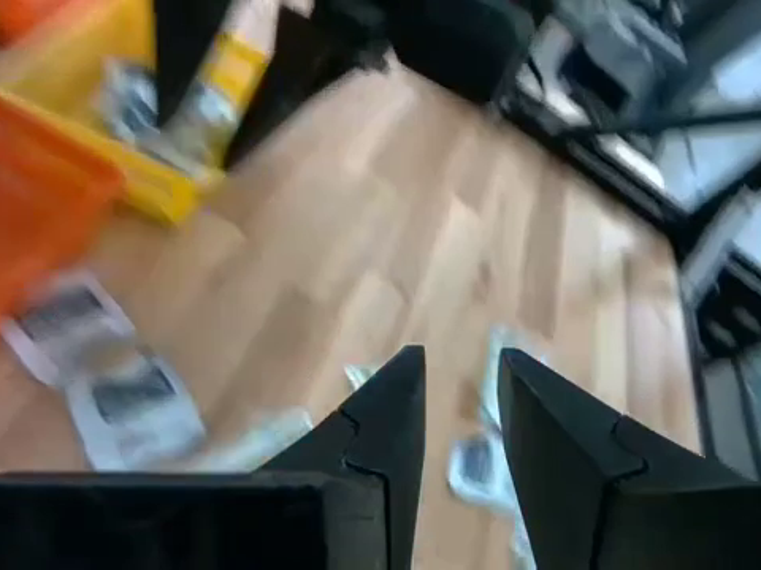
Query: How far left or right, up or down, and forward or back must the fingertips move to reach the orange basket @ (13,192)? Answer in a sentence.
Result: Expressed in the hand's own frame, the displacement to the orange basket @ (13,192) is 9.1 inches to the left, 0.4 inches up and 7.2 inches forward.
